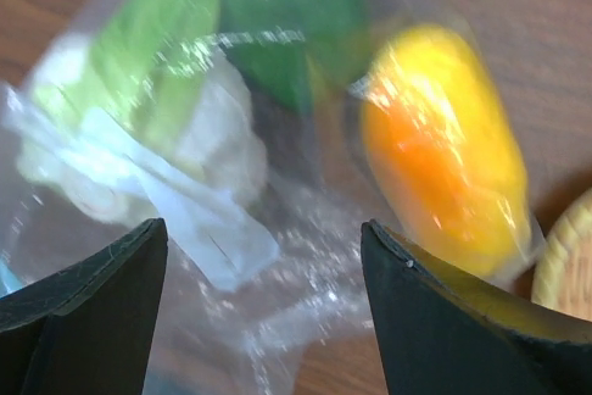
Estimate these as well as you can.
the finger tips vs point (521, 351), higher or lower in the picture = higher
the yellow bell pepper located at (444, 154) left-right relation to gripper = right
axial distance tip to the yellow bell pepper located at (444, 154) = 0.04 meters
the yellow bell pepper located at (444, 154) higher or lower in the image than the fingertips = higher
